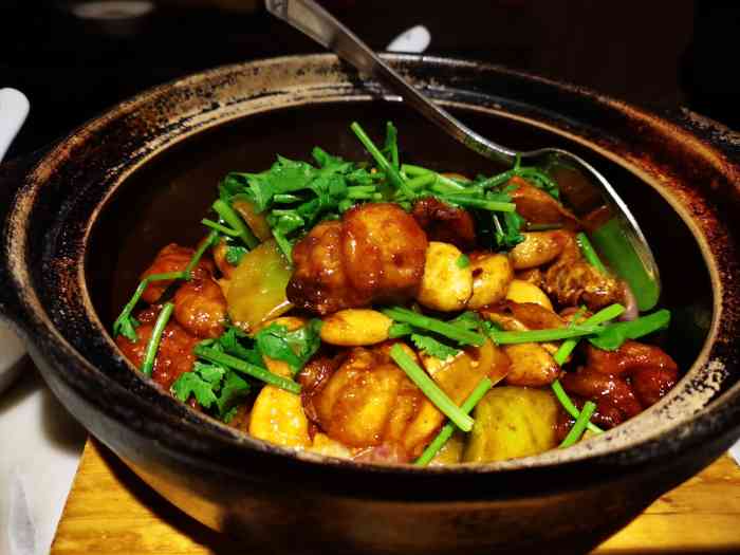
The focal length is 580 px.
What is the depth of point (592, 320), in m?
0.208
